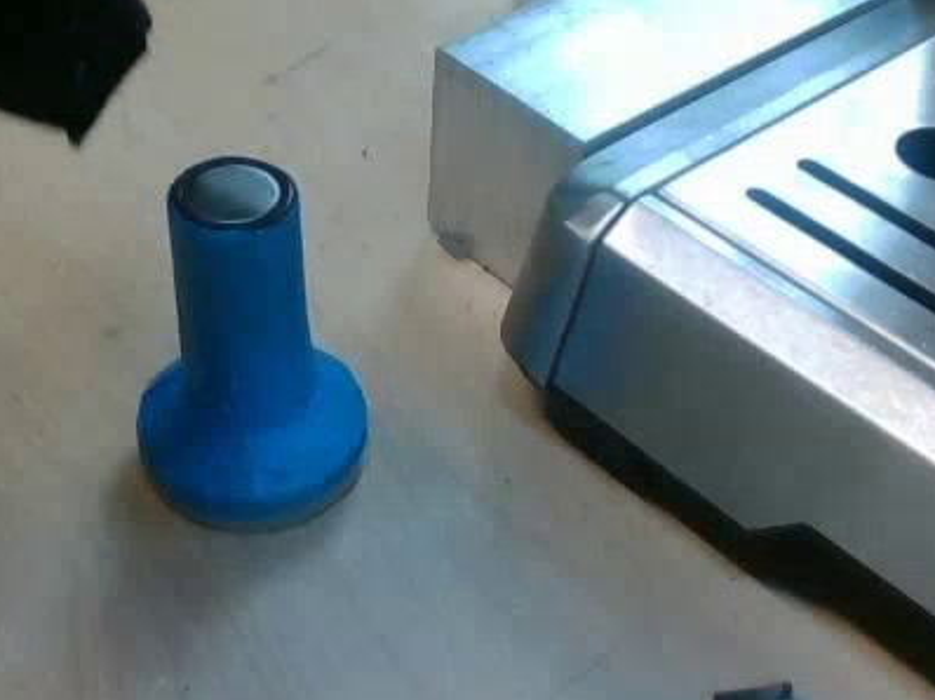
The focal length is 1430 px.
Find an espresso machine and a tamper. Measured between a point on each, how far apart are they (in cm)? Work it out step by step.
Espresso machine: at (842, 273), depth ≈ 27.2 cm
Tamper: at (250, 355), depth ≈ 28.5 cm
Gap across the image ≈ 11.3 cm
Depth gap = 28.5 - 27.2 = 1.3 cm
Distance = sqrt(gap across the image^2 + depth gap^2) = sqrt(11.3^2 + 1.3^2) = 11.4 cm
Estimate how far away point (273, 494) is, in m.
0.298
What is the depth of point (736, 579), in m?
0.296
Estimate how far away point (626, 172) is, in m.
0.299
